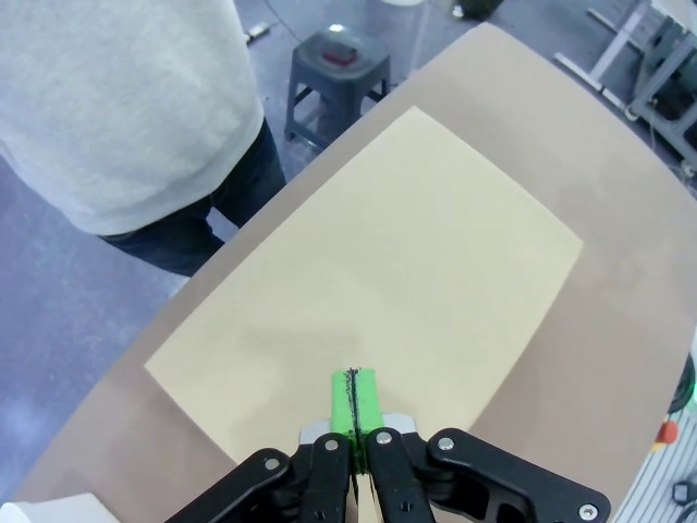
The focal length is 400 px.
What is the depth value of the small dark stool at (339,71)?
112.4 centimeters
What is the depth value of the point at (554,495)?
7.1 centimeters
What is the depth value of the point at (392,179)?
33.2 centimeters
What is the depth value of the point at (628,479)?
37.6 centimeters
What is the depth value of the point at (301,67)?
114.6 centimeters
